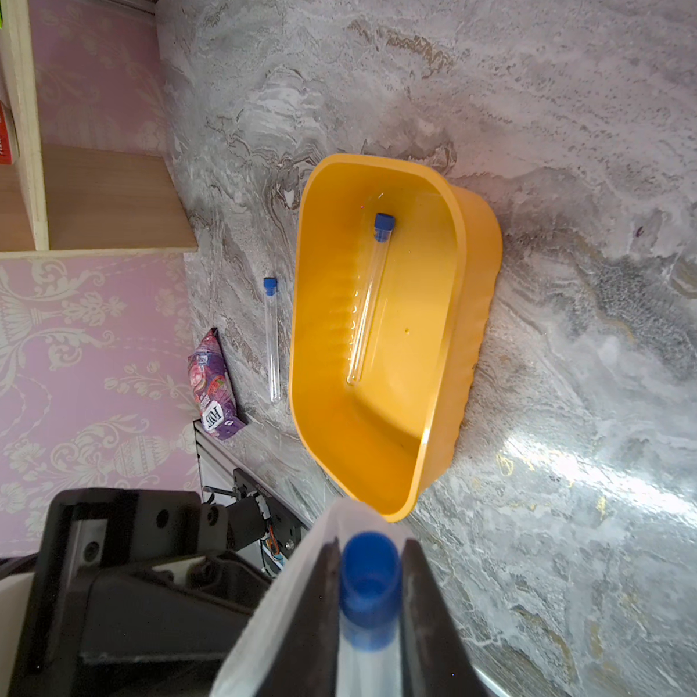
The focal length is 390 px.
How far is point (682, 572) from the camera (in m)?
0.216
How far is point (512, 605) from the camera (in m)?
0.305
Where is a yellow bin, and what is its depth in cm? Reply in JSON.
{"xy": [378, 429], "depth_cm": 38.0}
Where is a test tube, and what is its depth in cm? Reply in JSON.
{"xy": [385, 223], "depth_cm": 32.1}
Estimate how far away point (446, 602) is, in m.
0.358
